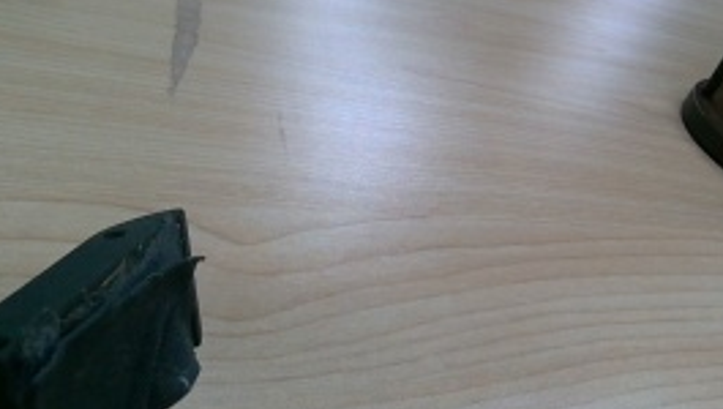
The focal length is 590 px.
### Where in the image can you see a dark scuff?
x=184, y=23

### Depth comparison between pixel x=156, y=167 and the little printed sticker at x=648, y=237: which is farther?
I don't see a little printed sticker.

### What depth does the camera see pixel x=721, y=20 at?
46.8 cm.

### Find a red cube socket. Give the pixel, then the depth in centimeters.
This photo doesn't show any red cube socket.

